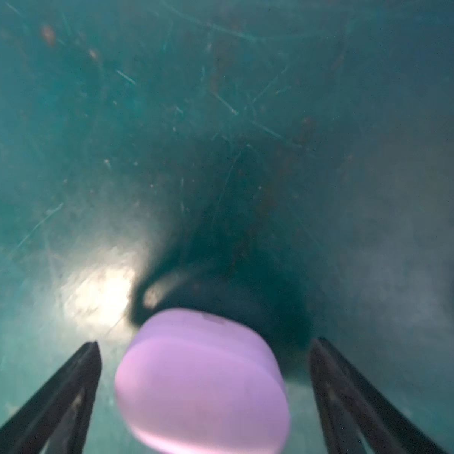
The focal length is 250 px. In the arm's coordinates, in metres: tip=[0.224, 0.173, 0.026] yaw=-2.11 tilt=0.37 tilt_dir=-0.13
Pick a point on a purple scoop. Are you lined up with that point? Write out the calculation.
Purple scoop: at (199, 380)
Going straight down, the gripper lands at: (194, 352)
Gap right in the image ≈ 0.004 m
Gap up in the image ≈ 0.003 m
Image right, in the arm's axes = (cos(yaw), sin(yaw)) = (cos(-2.11), sin(-2.11)) = (-0.513, -0.858)
Image up, in the arm's axes = (-sin(yaw), cos(yaw)) = (0.858, -0.513)
Move = gap right × image right + gap up × image up = 0.004 × (-0.513, -0.858) + 0.003 × (0.858, -0.513) = (0.001, -0.005) m
New position = tip + move = (0.224, 0.173) + (0.001, -0.005) = (0.225, 0.168) m
Length of the move = √(0.001² + (-0.005)²) = 0.005 m
Lined up (within 0.02 m)? 0.005 < 0.02, so yes
